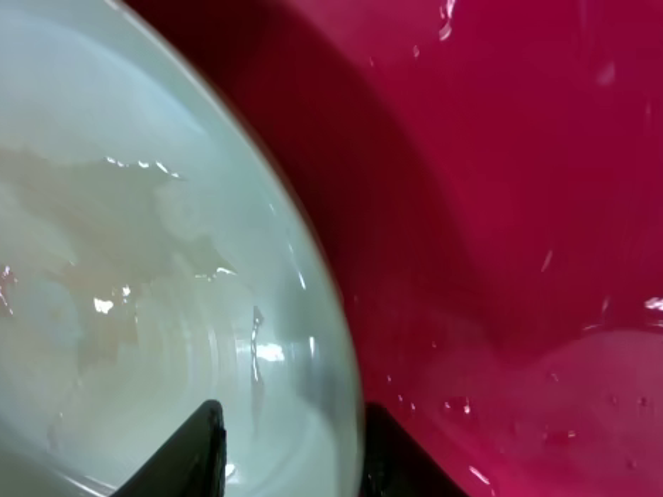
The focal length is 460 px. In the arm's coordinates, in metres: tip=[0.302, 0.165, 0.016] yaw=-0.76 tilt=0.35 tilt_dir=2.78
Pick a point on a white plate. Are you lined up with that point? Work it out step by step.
White plate: at (51, 160)
Where the gripper would land: (305, 385)
Error right in the picture ≈ -0.065 m
Error up in the picture ≈ 0.042 m
Picture right, in the arm's axes = (cos(yaw), sin(yaw)) = (cos(-0.76), sin(-0.76)) = (0.725, -0.689)
Picture up, in the arm's axes = (-sin(yaw), cos(yaw)) = (0.689, 0.725)
Move = error right × picture right + error up × picture up = -0.065 × (0.725, -0.689) + 0.042 × (0.689, 0.725) = (-0.018, 0.075) m
Goal = tip + move = (0.302, 0.165) + (-0.018, 0.075) = (0.284, 0.240) m
Distance to move = √((-0.018)² + 0.075²) = 0.077 m
Lined up (within 0.02 m)? 0.077 ≥ 0.02, so no
